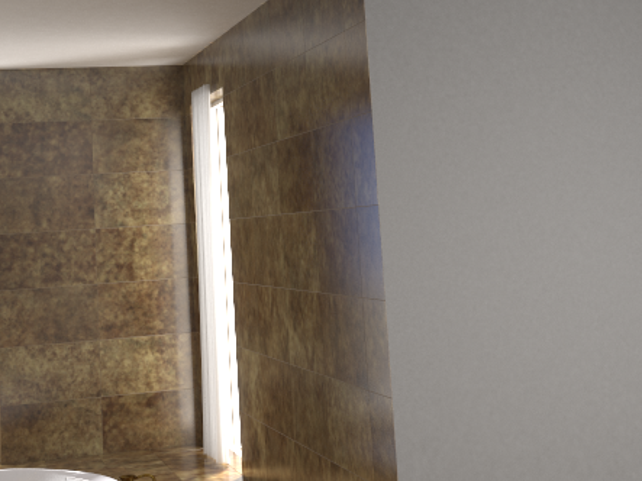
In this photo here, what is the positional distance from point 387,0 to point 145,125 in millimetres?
3845

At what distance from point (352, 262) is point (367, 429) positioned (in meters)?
0.65

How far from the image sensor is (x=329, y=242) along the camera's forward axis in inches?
215

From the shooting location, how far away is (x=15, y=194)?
26.7 feet

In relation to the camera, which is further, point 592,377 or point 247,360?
point 247,360

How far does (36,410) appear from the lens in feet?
26.9

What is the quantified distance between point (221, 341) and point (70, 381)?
1.24 meters

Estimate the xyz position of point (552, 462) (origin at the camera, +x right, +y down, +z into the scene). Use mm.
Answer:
(882, 828, 5008)

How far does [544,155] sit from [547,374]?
0.84 m

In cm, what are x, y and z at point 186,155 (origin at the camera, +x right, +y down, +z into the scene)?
(-91, -58, 847)

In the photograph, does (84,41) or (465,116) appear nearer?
(465,116)

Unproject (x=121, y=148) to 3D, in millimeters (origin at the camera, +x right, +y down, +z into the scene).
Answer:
(-1334, -616, 8341)

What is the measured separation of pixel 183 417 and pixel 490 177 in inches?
161

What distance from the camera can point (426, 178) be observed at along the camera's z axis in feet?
16.0

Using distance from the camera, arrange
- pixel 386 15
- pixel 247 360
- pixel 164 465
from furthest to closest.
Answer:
1. pixel 164 465
2. pixel 247 360
3. pixel 386 15

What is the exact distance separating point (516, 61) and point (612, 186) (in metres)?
0.64

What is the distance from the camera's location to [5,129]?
8125mm

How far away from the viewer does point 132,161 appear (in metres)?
8.37

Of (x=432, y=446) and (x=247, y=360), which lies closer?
(x=432, y=446)

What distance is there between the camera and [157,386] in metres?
8.41

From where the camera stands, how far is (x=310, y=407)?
232 inches

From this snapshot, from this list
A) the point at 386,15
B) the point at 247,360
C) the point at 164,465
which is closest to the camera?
the point at 386,15

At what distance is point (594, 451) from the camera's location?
5.06m
